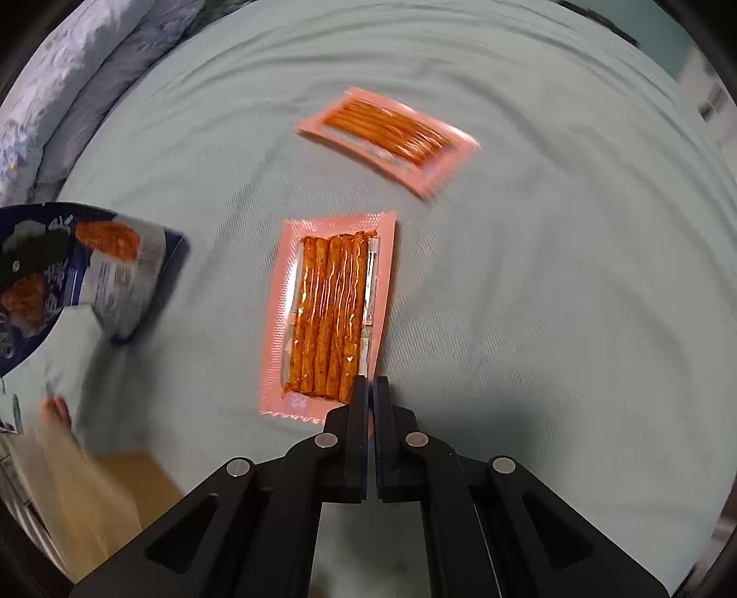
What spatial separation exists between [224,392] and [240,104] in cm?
23.4

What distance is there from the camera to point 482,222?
129 mm

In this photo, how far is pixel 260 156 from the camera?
0.16 m

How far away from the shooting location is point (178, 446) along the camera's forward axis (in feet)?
0.43

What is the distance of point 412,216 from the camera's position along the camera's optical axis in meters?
0.14

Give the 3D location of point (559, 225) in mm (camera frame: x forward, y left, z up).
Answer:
(122, -103, 47)

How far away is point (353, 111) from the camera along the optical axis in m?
0.16

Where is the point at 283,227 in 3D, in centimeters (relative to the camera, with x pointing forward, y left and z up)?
(14.4, 4.5, 4.7)

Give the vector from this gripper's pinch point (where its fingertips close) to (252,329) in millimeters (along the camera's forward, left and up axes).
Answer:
(6, 59, 29)

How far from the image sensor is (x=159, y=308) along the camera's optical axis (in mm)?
149

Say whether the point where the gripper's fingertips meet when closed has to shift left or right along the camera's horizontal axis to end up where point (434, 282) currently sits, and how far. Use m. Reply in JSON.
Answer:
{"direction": "right", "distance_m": 0.029}

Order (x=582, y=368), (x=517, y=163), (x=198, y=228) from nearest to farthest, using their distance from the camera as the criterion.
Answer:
(x=582, y=368) < (x=517, y=163) < (x=198, y=228)

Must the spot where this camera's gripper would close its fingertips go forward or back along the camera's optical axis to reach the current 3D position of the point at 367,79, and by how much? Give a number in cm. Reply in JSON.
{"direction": "forward", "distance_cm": 3.5}

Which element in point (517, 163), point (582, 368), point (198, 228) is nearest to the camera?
point (582, 368)

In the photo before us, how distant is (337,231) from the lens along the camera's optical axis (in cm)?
13.7

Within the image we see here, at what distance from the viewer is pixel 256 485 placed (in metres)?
0.06

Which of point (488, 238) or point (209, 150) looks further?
point (209, 150)

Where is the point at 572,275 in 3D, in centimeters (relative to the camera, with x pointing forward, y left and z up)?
(11.7, -10.4, 1.9)

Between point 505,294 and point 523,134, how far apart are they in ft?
0.37

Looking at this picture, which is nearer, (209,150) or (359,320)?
(359,320)

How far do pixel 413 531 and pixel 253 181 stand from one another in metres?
0.21

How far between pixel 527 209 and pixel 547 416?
105 millimetres

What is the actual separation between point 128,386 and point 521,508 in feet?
0.74

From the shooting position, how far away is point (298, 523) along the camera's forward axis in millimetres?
48

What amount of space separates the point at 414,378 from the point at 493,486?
0.210ft

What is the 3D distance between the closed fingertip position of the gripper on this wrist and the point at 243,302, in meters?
0.08
